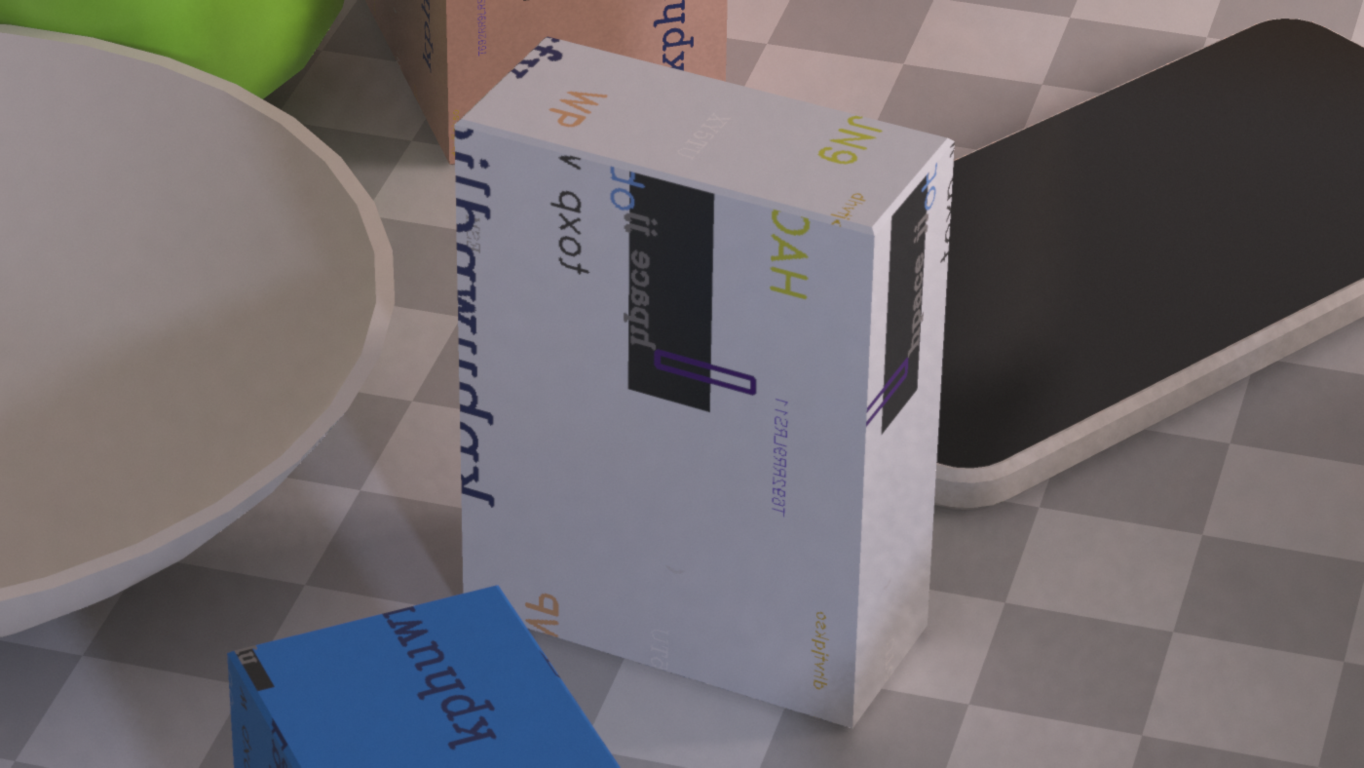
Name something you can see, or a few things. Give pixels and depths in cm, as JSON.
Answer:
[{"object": "box", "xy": [700, 372], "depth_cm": 64.0}]

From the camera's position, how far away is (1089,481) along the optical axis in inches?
28.31

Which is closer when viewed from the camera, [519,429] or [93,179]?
[519,429]

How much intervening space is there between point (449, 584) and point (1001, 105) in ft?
0.593

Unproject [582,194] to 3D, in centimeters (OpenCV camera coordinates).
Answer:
(-1.5, -2.8, 63.3)

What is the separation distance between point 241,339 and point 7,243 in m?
0.056

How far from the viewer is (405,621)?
0.620 m

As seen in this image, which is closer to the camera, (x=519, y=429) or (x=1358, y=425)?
(x=519, y=429)

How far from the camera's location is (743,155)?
0.629 meters

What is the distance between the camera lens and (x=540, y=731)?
600mm

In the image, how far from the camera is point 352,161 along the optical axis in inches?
31.51

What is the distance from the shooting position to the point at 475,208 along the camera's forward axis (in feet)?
2.111

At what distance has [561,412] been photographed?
65.6cm

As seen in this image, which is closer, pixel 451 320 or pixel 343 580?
pixel 343 580

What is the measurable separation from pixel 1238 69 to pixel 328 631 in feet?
0.880

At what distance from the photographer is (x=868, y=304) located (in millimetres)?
620

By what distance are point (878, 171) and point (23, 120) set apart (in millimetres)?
200

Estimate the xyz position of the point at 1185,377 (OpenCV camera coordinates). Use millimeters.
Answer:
(85, -1, 732)
